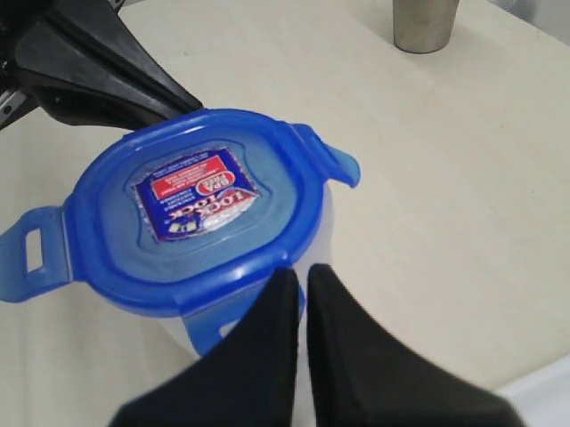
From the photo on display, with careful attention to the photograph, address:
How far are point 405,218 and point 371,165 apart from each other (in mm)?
67

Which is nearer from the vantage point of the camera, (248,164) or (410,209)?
(248,164)

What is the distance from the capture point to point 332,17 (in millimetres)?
598

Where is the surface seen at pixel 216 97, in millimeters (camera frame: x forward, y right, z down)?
(503, -77, -113)

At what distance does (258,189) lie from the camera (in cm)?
14.6

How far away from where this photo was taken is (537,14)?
52.0 cm

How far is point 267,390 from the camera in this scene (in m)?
0.059

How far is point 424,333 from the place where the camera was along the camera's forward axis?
292 millimetres

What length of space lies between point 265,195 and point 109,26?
0.101 metres

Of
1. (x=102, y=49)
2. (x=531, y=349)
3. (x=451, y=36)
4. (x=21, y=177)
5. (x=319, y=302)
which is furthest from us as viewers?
(x=451, y=36)

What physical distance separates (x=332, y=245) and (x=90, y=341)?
0.627 feet

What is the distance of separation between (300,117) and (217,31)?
0.234m

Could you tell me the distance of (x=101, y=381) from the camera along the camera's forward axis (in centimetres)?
29.8

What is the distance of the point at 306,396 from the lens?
0.275 metres

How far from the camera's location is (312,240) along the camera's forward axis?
0.450ft

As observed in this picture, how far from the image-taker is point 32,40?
0.177m

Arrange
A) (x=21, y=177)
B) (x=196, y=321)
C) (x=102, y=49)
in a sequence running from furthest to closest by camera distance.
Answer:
1. (x=21, y=177)
2. (x=102, y=49)
3. (x=196, y=321)

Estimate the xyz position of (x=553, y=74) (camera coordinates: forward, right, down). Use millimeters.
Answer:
(457, 278, -126)

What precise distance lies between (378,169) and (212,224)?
0.282 meters

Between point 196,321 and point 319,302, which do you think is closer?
point 319,302

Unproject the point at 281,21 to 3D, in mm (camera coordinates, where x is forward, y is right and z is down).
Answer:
(605, -3, -239)

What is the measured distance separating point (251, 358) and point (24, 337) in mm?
326

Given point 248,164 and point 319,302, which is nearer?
point 319,302
